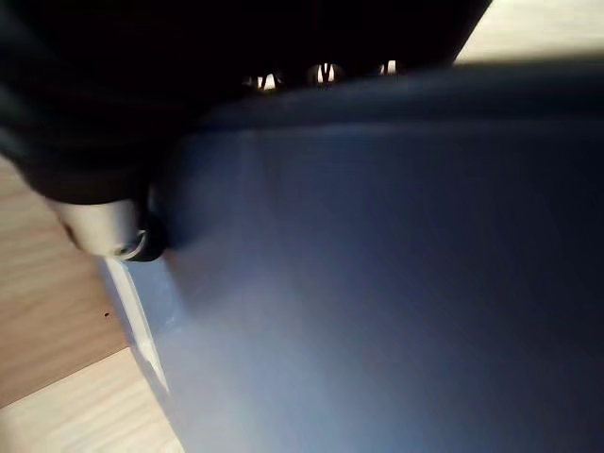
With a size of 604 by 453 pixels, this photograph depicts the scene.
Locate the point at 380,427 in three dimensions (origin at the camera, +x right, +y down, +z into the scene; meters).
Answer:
(0.019, 0.038, 0.060)

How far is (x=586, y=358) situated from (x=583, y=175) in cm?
2.1

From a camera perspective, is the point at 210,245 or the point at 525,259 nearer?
the point at 525,259

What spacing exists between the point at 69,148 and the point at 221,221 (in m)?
0.033

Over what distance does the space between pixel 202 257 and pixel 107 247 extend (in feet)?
0.093

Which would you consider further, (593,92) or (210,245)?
(210,245)

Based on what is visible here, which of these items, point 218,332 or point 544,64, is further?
point 218,332

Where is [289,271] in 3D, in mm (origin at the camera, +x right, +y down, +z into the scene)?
(0, 6, 64)

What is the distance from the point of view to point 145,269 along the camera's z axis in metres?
0.124

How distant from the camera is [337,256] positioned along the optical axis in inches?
2.10

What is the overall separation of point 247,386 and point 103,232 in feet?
0.209

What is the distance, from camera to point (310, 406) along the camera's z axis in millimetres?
75

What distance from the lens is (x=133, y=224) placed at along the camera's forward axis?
0.087 metres

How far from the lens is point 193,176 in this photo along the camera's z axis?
75mm

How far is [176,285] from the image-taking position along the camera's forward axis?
4.26 inches

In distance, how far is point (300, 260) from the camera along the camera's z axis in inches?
2.37

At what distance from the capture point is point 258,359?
8.5 cm
